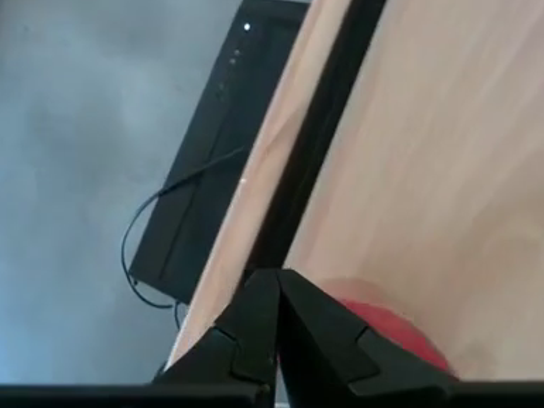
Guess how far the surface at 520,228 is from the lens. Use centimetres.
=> 20.7
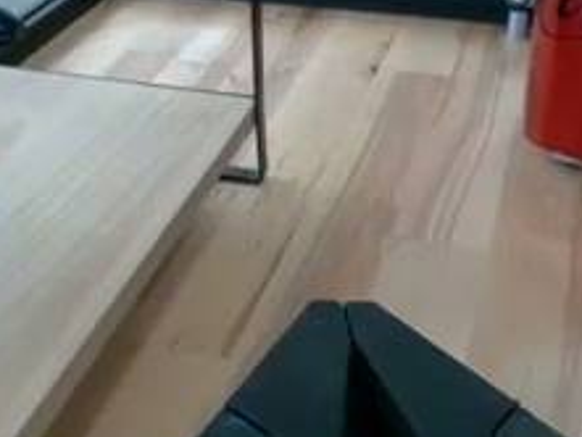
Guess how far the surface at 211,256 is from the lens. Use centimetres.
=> 38.6
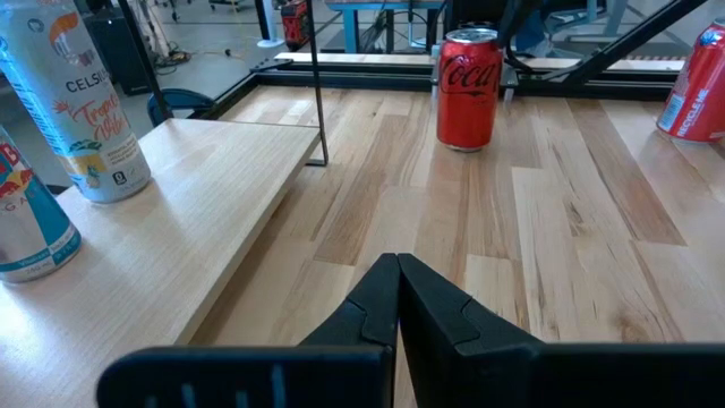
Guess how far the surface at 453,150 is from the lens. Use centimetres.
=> 43.8
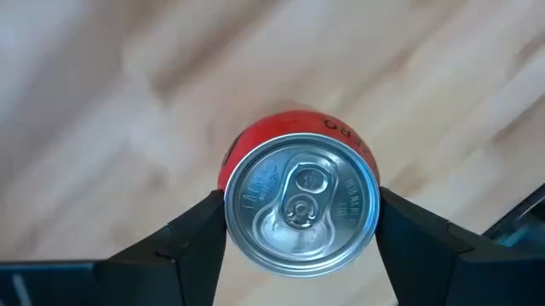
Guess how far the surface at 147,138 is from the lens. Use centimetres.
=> 20.3
